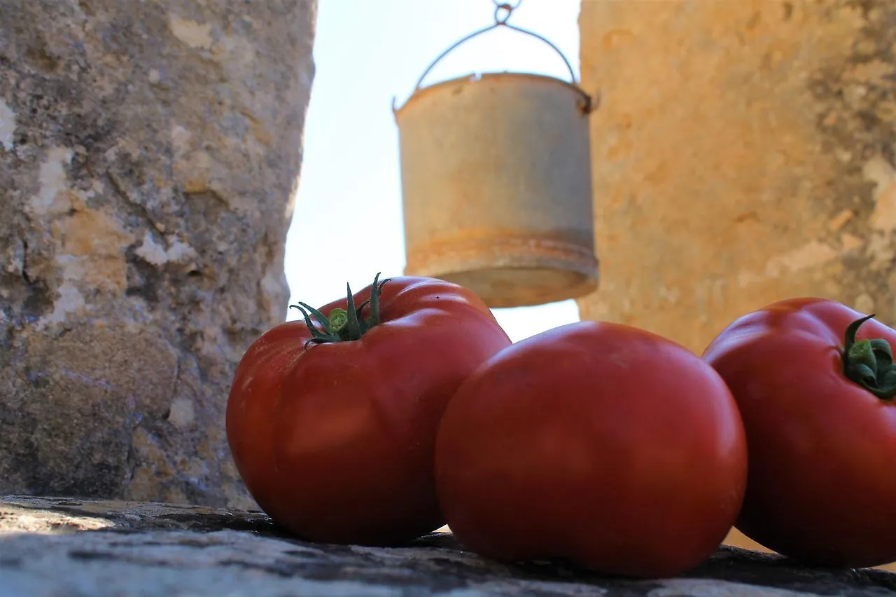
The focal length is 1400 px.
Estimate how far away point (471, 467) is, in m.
0.369
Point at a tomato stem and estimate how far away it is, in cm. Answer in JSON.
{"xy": [343, 317], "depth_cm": 43.9}
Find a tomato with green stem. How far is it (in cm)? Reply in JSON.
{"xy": [355, 408], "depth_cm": 40.7}
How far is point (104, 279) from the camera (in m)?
0.514
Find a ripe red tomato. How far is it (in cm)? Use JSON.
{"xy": [594, 453], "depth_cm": 35.9}
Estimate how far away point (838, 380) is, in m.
0.403
